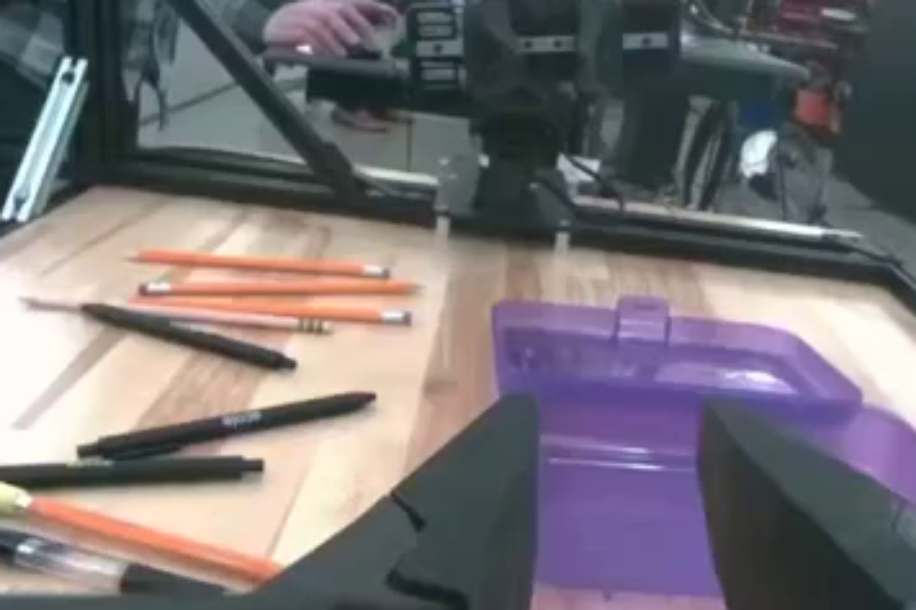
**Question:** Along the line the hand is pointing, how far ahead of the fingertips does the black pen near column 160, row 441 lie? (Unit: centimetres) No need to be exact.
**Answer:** Around 24 cm

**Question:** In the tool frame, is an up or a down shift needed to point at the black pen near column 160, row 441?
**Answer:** Down

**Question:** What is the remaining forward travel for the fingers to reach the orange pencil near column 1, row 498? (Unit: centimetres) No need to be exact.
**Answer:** Around 19 cm

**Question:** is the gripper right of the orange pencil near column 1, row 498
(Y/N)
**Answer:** Y

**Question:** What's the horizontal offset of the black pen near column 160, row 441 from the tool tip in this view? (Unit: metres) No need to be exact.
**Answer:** 0.19 m left

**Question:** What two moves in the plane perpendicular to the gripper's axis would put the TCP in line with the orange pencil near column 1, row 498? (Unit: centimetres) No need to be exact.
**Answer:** 23 cm left, 14 cm down

